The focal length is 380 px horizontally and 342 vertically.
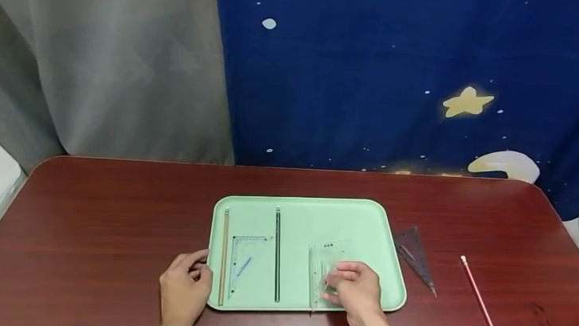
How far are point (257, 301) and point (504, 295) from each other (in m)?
0.383

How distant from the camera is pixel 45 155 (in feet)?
2.364

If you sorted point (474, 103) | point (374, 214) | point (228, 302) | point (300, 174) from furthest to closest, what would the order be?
1. point (300, 174)
2. point (374, 214)
3. point (474, 103)
4. point (228, 302)

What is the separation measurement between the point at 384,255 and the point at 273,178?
0.256 m

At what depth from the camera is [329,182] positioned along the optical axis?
28.79 inches

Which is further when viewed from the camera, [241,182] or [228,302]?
[241,182]

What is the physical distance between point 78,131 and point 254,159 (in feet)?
1.058

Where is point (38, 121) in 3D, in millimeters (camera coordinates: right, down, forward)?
(-454, -83, 682)

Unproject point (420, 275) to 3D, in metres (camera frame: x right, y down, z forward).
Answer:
(0.210, 0.198, 0.606)

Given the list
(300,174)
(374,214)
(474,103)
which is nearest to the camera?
(474,103)

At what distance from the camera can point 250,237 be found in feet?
2.055

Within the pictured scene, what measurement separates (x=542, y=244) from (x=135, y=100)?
2.472ft

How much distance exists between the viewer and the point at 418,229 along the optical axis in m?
0.665

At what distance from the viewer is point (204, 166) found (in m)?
0.732

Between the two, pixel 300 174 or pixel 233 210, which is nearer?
pixel 233 210

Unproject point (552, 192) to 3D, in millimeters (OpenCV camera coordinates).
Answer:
(518, 64, 744)

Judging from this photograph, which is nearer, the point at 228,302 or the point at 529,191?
the point at 228,302

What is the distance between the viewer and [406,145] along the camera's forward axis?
698 millimetres

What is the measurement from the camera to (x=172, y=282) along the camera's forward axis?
0.509 metres

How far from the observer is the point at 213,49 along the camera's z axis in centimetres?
53.6

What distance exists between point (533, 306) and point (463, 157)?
0.976ft

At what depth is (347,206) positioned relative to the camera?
0.679 meters

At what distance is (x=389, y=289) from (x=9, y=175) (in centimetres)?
68.0
